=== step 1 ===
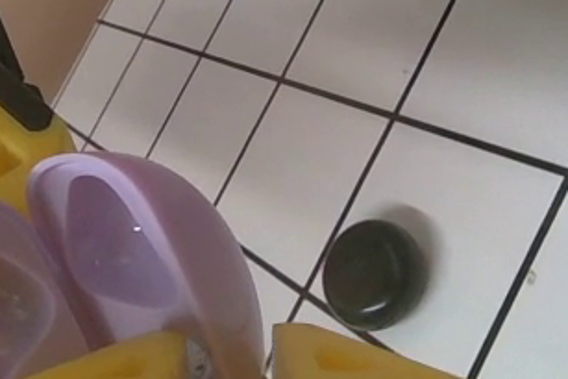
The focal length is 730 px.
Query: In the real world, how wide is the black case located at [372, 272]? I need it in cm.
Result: 4.8
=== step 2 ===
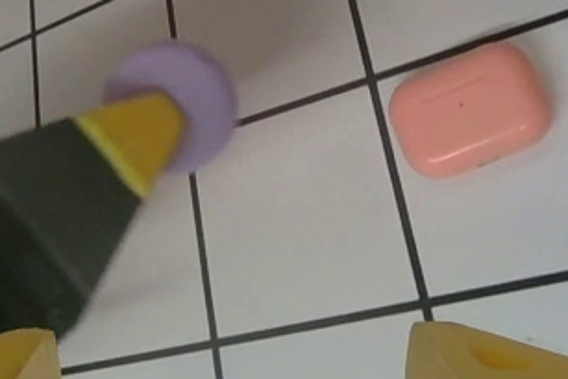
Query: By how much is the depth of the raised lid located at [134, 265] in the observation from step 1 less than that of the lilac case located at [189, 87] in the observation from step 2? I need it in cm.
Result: 17.1
